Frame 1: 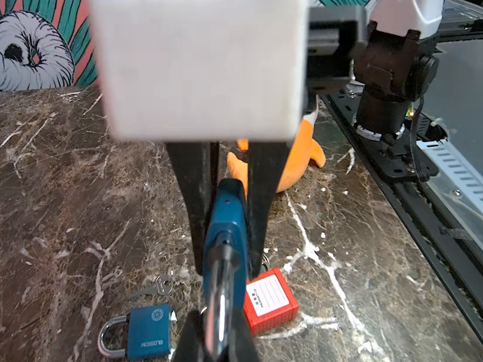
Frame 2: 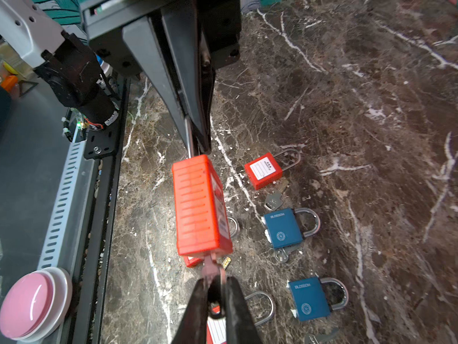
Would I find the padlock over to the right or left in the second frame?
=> Right
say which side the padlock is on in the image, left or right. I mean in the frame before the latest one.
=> Left
